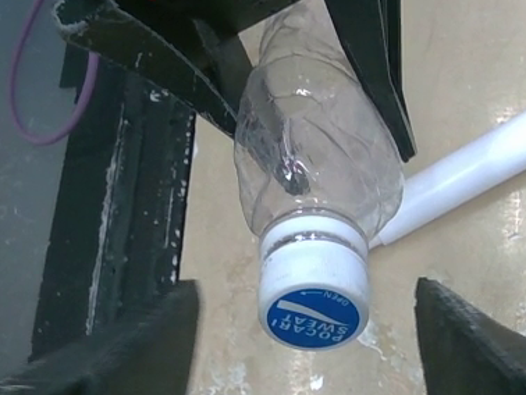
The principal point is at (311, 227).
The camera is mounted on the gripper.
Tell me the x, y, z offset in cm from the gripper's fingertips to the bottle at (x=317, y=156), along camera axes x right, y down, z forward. 0.3, -3.9, 1.7
